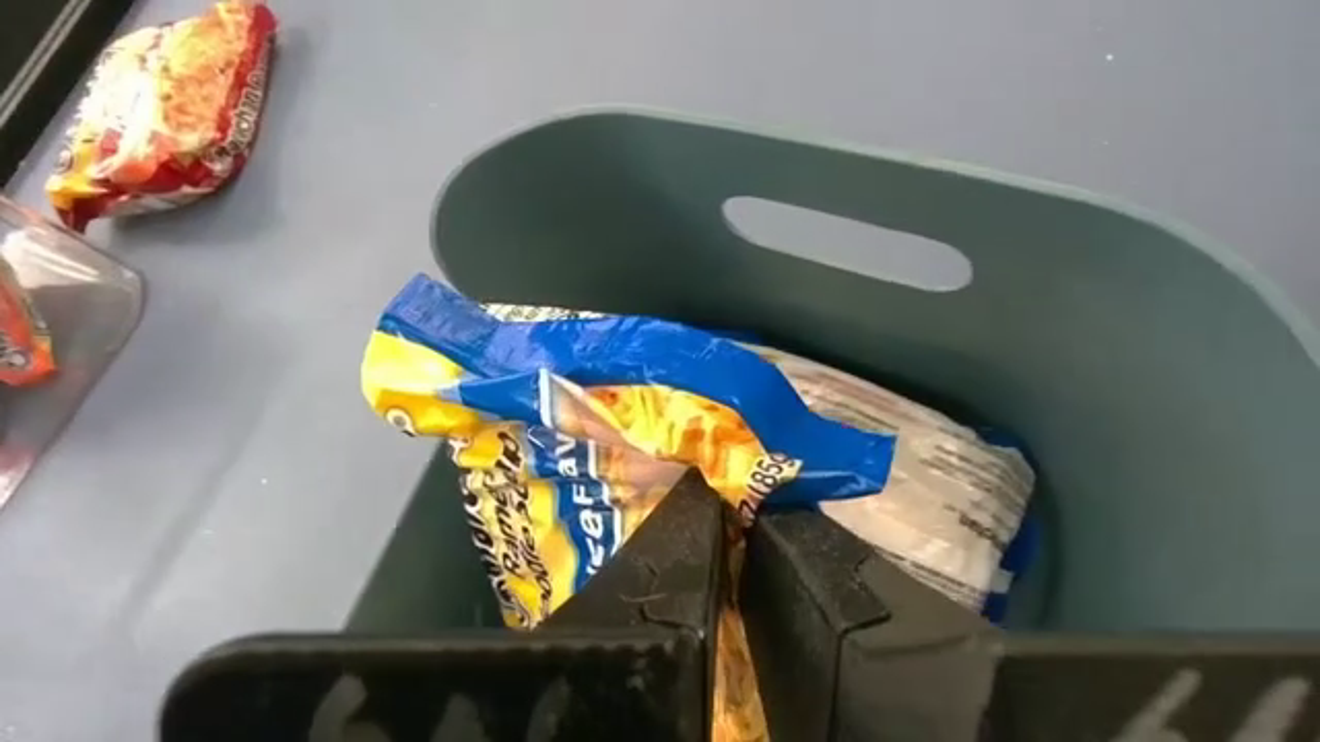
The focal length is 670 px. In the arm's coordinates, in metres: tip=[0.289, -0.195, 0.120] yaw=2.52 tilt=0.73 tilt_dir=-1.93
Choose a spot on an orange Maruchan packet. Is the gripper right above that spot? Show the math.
Orange Maruchan packet: at (161, 132)
Going straight down, the gripper lands at: (782, 559)
Error right in the picture: about -0.298 m
Error up in the picture: about 0.216 m
Picture right, in the arm's axes = (cos(yaw), sin(yaw)) = (cos(2.52), sin(2.52)) = (-0.813, 0.582)
Picture up, in the arm's axes = (-sin(yaw), cos(yaw)) = (-0.582, -0.813)
Move = error right * picture right + error up * picture up = -0.298 * (-0.813, 0.582) + 0.216 * (-0.582, -0.813) = (0.117, -0.349) m
Target = tip + move = (0.289, -0.195) + (0.117, -0.349) = (0.406, -0.544) m
Length of the move = sqrt(0.117^2 + (-0.349)^2) = 0.368 m
Lined up (within 0.02 m)? 0.368 >= 0.02, so no
